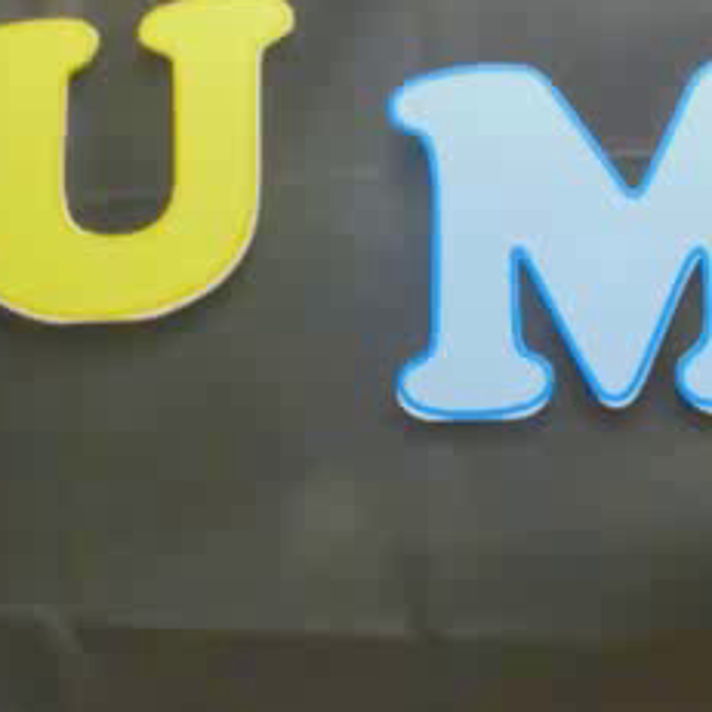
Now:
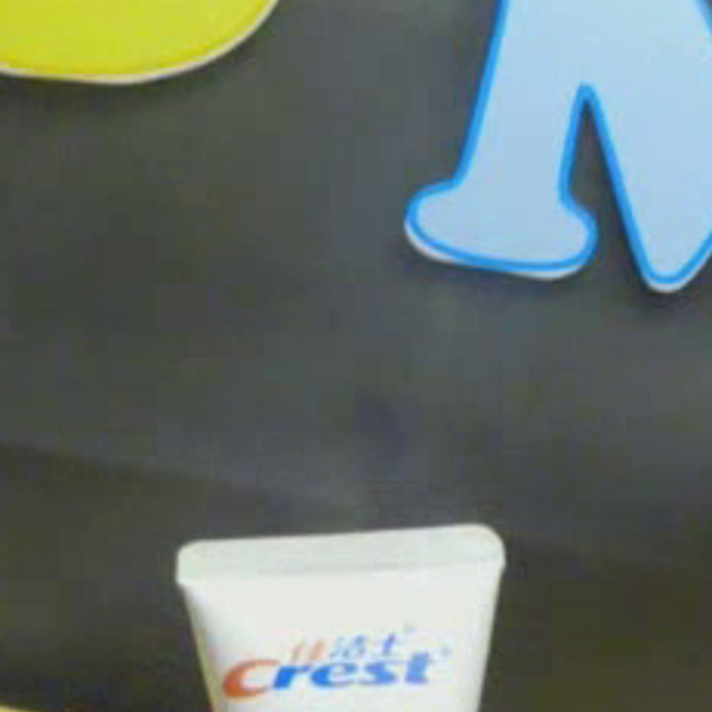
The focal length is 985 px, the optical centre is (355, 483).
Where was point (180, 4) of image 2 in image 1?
[179, 242]
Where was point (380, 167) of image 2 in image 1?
[368, 350]
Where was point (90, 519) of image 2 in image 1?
[199, 679]
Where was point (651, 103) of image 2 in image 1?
[573, 248]
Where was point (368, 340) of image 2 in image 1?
[391, 497]
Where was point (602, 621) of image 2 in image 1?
[640, 693]
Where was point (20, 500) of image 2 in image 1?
[140, 666]
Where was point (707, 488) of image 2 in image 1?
[702, 561]
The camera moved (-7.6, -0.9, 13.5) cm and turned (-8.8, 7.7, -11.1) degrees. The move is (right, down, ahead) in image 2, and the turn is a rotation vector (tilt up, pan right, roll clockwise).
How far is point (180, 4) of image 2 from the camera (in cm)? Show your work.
In image 1: (179, 242)
Lens distortion: too large to triangulate
Depth ≈ 57.0 cm
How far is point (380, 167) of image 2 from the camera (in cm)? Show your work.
In image 1: (368, 350)
Lens distortion: too large to triangulate
Depth ≈ 59.8 cm
